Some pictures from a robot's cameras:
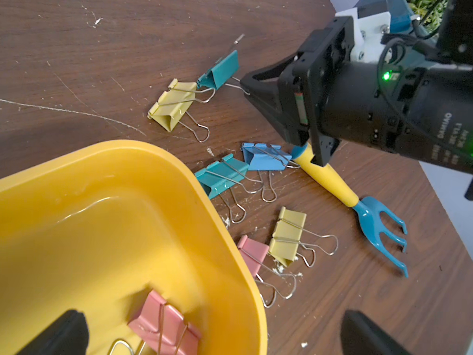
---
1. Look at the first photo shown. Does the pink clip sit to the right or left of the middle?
Left.
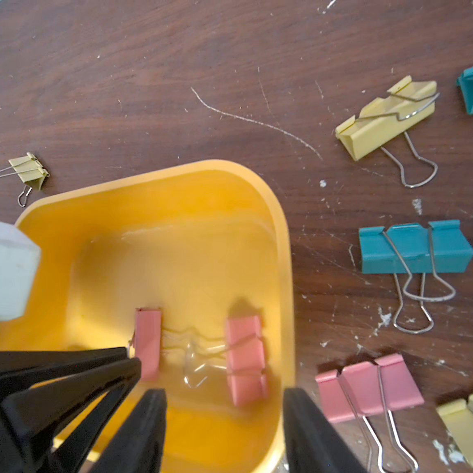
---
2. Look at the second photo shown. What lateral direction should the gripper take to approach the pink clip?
Left.
